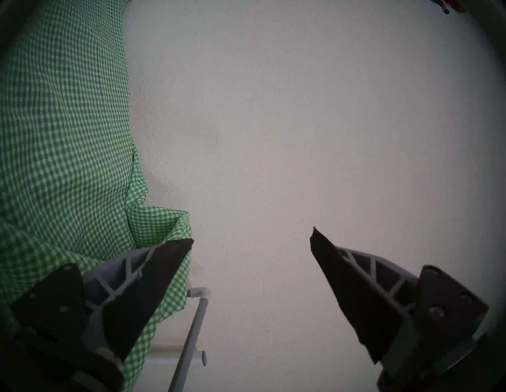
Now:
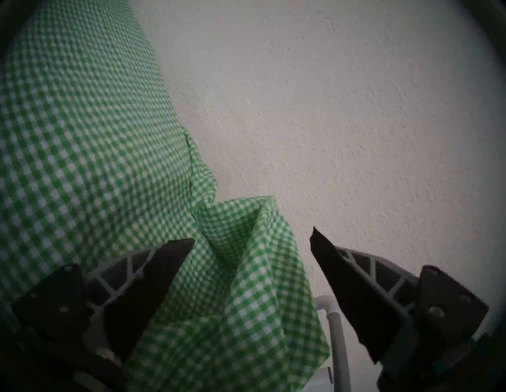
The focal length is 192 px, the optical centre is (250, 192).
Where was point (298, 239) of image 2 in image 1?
[197, 245]
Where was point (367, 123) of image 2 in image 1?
[261, 179]
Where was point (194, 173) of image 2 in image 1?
[133, 181]
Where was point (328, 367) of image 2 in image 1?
[203, 351]
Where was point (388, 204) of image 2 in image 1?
[263, 235]
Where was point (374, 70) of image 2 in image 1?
[277, 145]
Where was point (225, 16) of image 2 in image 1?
[191, 69]
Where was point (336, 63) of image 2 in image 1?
[253, 133]
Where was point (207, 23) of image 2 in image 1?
[176, 69]
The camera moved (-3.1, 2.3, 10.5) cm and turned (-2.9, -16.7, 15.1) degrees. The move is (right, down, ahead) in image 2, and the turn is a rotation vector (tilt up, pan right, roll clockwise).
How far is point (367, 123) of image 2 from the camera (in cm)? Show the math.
In image 1: (261, 179)
Lens distortion: too large to triangulate
Depth by eye ~ 20.8 cm
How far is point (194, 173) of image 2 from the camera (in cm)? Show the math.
In image 1: (133, 181)
Lens distortion: too large to triangulate
Depth by eye ~ 18.0 cm
